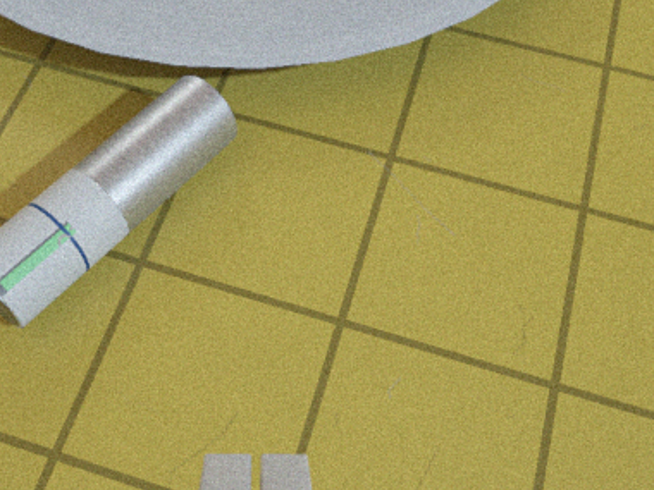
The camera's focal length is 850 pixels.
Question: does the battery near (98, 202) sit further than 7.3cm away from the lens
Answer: Yes

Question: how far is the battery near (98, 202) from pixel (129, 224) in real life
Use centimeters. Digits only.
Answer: 0.9

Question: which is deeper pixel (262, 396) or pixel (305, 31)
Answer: pixel (305, 31)

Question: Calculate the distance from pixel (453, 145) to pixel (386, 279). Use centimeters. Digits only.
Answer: 4.1

